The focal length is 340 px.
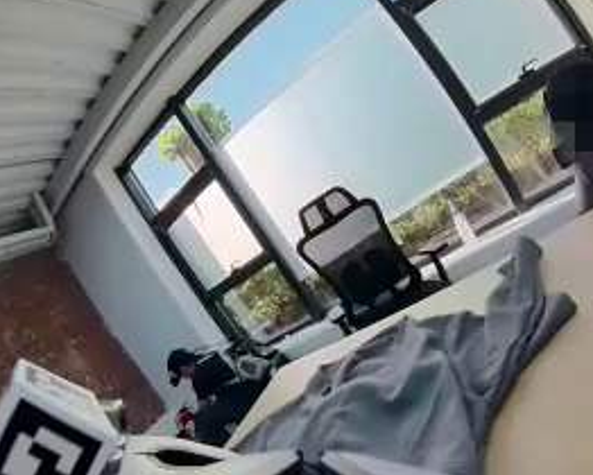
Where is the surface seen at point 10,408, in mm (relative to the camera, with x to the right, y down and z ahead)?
(-149, 82, 133)

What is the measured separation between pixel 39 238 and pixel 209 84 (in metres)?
2.127

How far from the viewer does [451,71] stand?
6.267 feet

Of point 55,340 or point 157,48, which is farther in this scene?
point 55,340

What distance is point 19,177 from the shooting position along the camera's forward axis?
2549 mm

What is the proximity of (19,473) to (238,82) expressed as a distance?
2727 millimetres

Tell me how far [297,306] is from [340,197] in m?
1.190

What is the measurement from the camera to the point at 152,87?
238.4cm

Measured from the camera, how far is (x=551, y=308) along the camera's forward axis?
31.6 cm

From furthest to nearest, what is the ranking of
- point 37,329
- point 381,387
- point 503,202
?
point 37,329
point 503,202
point 381,387

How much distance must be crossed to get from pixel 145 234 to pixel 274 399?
2646 mm

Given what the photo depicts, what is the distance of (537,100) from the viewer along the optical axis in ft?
5.811

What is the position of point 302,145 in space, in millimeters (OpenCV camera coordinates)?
(38, -659, 2437)

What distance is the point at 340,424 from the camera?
34.6 cm

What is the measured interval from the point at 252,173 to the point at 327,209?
0.943 meters

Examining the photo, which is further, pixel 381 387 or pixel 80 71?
pixel 80 71

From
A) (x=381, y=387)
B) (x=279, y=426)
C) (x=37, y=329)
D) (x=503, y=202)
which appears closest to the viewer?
(x=381, y=387)

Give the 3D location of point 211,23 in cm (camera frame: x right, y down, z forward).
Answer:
(-57.6, -145.4, 214.5)

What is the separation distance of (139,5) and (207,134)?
1052 mm

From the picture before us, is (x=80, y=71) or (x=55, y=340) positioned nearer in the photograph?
(x=80, y=71)

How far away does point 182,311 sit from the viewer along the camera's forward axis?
9.129 feet

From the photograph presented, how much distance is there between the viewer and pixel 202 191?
109.91 inches

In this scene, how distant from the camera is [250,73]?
245.9cm
